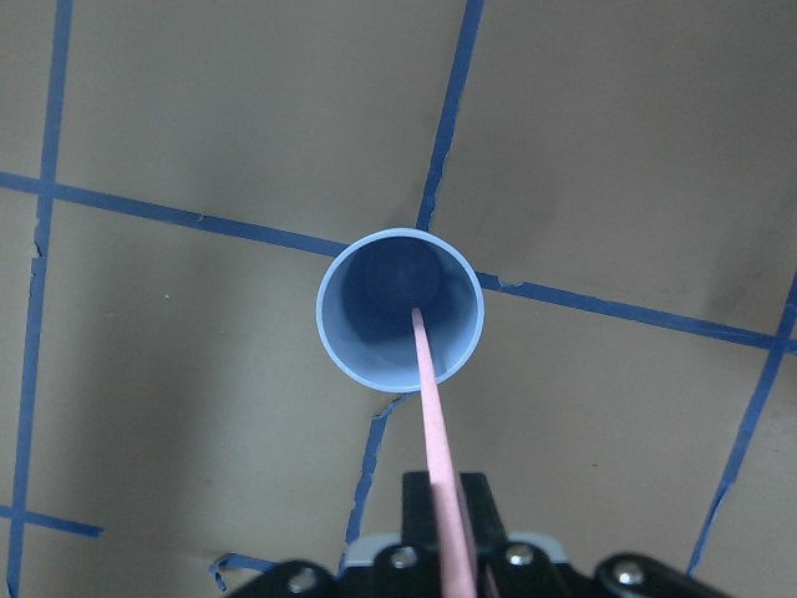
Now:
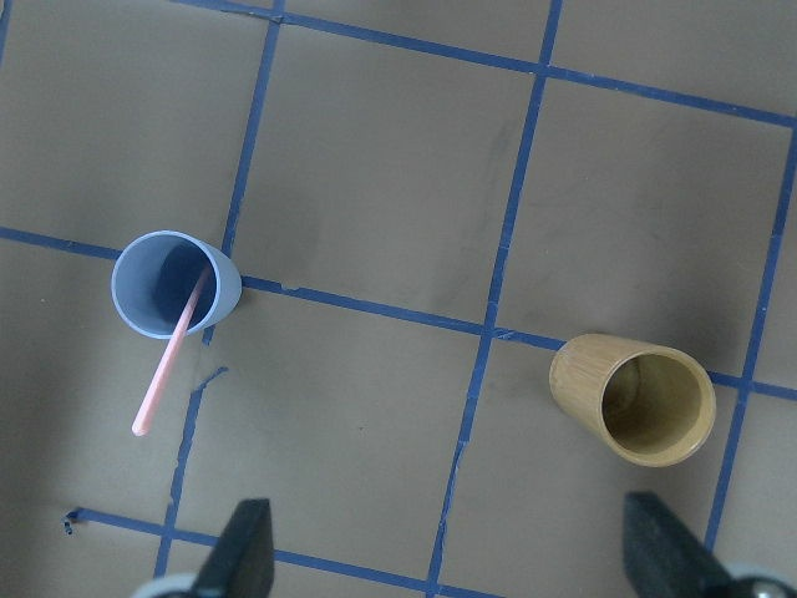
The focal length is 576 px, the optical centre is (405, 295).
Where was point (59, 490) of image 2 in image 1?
[202, 532]
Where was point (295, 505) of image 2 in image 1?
hidden
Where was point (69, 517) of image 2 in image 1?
[219, 566]
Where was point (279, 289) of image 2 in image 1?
[495, 285]
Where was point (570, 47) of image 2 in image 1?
out of view
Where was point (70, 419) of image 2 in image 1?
[212, 448]
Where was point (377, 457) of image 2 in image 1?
[614, 500]
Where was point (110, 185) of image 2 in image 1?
[254, 133]
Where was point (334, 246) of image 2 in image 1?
[576, 225]
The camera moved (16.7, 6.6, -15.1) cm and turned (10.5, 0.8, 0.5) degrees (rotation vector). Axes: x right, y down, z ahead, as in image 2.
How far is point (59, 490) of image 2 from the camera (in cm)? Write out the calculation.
In image 1: (202, 532)
Lens distortion: small
With the camera's turn undone = (202, 532) rotated by (-10.5, -0.8, -0.5) degrees = (174, 671)
Disparity in y = 671 - 490 = 181 px
Pixels from centre = 671 - 295 = 376 px
Depth = (focal length * move down - pixels from centre * move ahead) / disparity = (576 * 6.6 - 376 * (-15.1)) / 181 = (3801.6 - (-5677.6)) / 181 = 9479.2 / 181 = 52.4 cm
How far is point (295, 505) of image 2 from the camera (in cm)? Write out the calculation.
In image 1: hidden, so can't triangulate
Depth: about 52.4 cm
